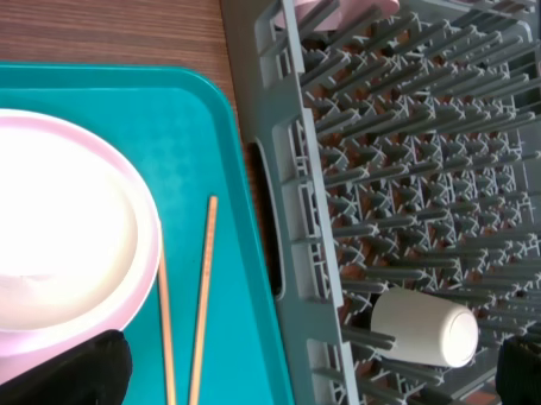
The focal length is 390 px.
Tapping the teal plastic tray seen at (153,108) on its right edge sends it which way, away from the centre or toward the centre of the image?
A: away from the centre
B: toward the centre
A
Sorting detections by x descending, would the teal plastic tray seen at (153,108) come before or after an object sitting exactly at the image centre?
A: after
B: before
A
